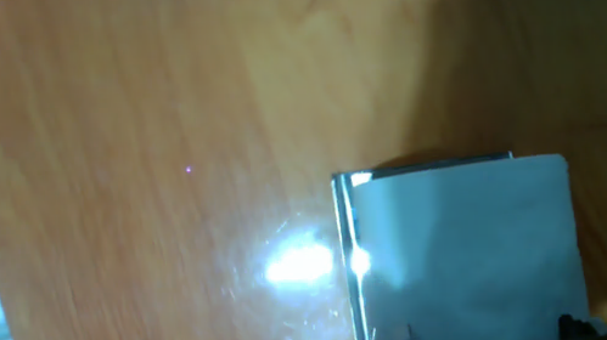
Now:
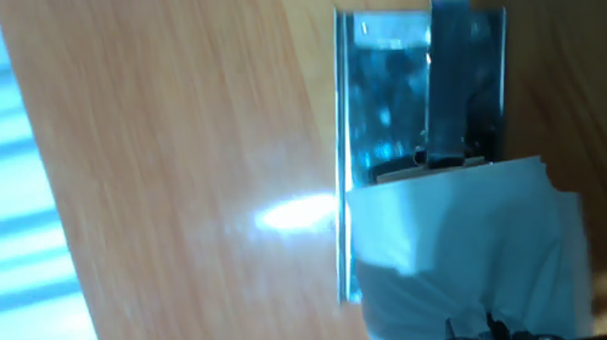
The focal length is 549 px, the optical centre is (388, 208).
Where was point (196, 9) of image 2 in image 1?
[182, 177]
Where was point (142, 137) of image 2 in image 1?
[126, 318]
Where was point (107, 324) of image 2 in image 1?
out of view
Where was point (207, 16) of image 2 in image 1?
[194, 184]
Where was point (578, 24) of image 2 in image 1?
[594, 173]
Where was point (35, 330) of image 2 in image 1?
out of view
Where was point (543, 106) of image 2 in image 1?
hidden
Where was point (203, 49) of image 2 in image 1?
[191, 219]
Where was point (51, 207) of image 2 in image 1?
out of view
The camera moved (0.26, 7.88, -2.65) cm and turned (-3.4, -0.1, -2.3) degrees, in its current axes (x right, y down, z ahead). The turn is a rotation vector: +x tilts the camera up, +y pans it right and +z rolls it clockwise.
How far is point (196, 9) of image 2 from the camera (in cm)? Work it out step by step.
Match in image 1: (182, 177)
Lens distortion: small
Corrected for the turn = (182, 177) rotated by (3.4, 0.1, 2.3) degrees = (184, 136)
Disparity in y = 136 - 9 = 127 px
Pixels from centre = 136 - 208 = -72 px
Depth = (focal length × move down - pixels from centre × move ahead) / disparity = (549 × 7.88 - (-72) × (-2.65)) / 127 = (4326.12 - 190.8) / 127 = 4135.32 / 127 = 32.6 cm
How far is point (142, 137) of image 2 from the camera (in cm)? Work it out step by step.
Match in image 1: (126, 318)
Lens distortion: small
Corrected for the turn = (126, 318) rotated by (3.4, 0.1, 2.3) degrees = (126, 274)
Disparity in y = 274 - 137 = 137 px
Pixels from centre = 274 - 208 = 66 px
Depth = (focal length × move down - pixels from centre × move ahead) / disparity = (549 × 7.88 - 66 × (-2.65)) / 137 = (4326.12 - (-174.9)) / 137 = 4501.02 / 137 = 32.9 cm
